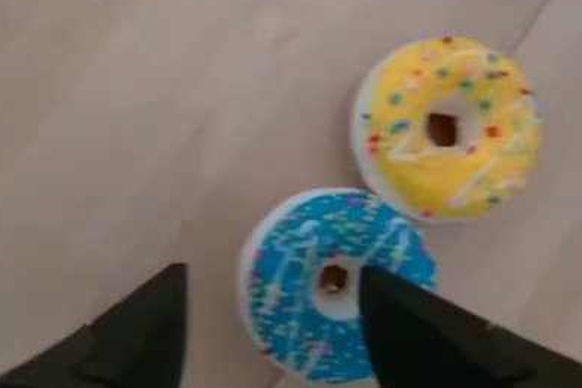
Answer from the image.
Hey, how wide's the small yellow donut seen at (x=444, y=119)?
=> About 50 millimetres across.
How far into the scene is the small yellow donut seen at (x=444, y=119), counting from the camera?
=> 125 millimetres from the camera.
